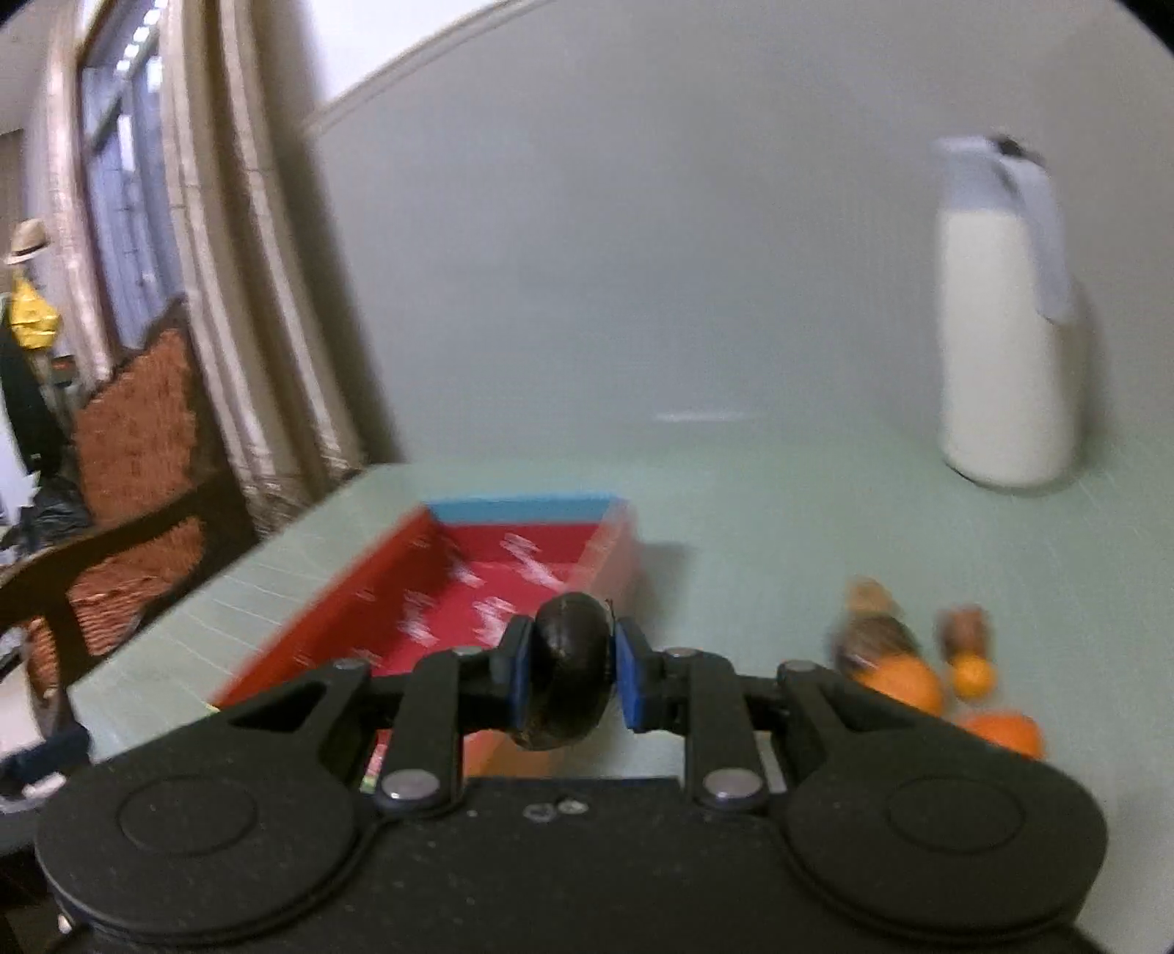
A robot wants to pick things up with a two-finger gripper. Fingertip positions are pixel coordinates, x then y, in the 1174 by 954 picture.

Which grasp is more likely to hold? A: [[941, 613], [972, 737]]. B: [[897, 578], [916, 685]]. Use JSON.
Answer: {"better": "A", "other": "misses"}

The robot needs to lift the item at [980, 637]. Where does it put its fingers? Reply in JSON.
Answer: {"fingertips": [[918, 669], [1004, 666]]}

